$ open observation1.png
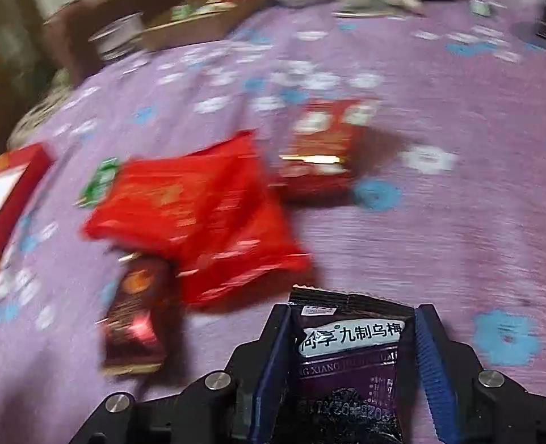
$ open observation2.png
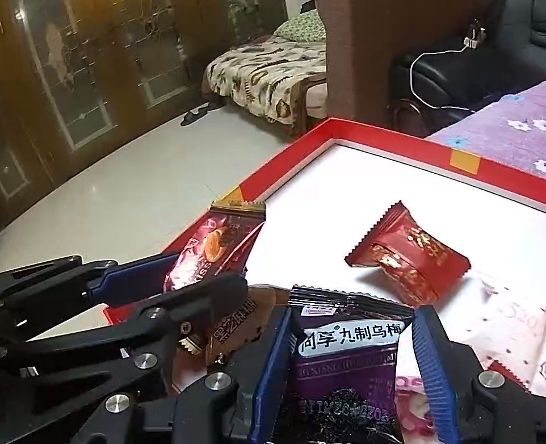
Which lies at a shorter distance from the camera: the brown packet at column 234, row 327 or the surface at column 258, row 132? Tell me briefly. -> The brown packet at column 234, row 327 is closest.
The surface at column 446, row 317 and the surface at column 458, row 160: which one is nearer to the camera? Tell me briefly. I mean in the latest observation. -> the surface at column 446, row 317
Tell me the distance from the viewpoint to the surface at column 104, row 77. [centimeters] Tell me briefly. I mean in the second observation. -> Around 244.7 cm.
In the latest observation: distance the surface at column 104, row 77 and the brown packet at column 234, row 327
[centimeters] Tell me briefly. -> Approximately 294.3 cm.
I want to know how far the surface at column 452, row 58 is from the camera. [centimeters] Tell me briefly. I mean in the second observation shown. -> I'd estimate 111.2 cm.
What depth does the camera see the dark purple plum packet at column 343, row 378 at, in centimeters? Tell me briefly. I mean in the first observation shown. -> Approximately 10.0 cm.
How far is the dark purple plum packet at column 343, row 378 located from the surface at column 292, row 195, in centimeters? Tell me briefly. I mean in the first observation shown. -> They're about 9.9 cm apart.
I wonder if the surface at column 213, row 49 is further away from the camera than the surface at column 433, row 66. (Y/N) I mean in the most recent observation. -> Y.
